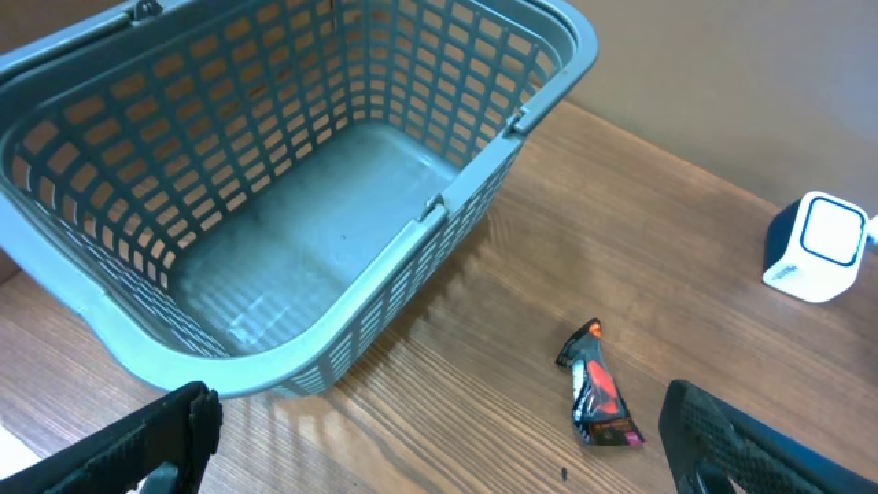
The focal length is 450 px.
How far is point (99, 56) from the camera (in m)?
0.33
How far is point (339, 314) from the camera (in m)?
0.23
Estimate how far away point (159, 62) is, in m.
0.36
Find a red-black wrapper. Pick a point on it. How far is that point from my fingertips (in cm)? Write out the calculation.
Where the fingertips would meet: at (435, 405), depth ≈ 9.5 cm
Red-black wrapper: at (601, 402), depth ≈ 48.4 cm
Ahead = object depth - fingertip depth = 48.4 - 9.5 = 38.9 cm
Right of the fingertips ≈ 17.8 cm
Down from the fingertips ≈ 13.5 cm
Total distance = sqrt(ahead^2 + right^2 + down^2) = sqrt(38.9^2 + 17.8^2 + 13.5^2) = 44.9 cm
